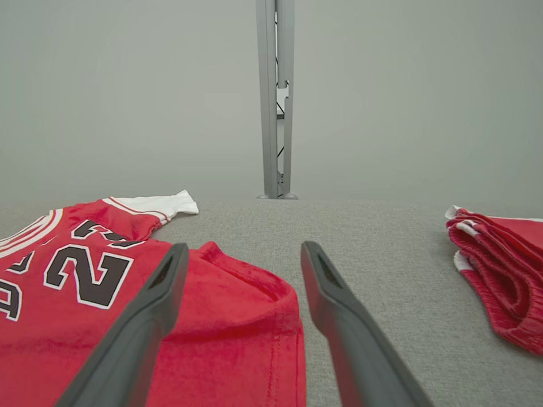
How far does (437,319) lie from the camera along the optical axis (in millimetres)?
218

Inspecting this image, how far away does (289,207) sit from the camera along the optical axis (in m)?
0.399

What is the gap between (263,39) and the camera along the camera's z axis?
59.2cm

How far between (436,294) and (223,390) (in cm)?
18.9

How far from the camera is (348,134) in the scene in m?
0.666

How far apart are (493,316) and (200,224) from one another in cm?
29.6

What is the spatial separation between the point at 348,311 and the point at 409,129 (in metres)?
0.664

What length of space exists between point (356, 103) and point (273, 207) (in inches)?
14.48

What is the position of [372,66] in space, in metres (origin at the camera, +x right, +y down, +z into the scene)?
(0.199, -0.274, 0.602)

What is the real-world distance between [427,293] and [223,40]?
588 mm

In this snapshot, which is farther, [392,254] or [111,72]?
[111,72]

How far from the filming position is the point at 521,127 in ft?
2.058

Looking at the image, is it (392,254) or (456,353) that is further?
(392,254)

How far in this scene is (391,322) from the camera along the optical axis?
21.2 centimetres

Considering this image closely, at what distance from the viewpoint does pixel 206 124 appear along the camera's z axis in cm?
66.6

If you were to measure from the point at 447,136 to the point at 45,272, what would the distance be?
0.746 metres

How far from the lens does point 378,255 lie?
289 mm

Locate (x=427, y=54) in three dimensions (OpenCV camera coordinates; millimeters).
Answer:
(298, -286, 586)

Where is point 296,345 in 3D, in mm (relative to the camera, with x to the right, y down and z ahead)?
(17, 98, 187)

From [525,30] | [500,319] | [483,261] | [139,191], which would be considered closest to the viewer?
[500,319]

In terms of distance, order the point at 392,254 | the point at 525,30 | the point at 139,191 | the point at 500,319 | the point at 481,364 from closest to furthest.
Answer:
the point at 481,364 → the point at 500,319 → the point at 392,254 → the point at 525,30 → the point at 139,191

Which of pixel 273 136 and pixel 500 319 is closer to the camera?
pixel 500 319

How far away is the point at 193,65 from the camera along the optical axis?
2.012 ft
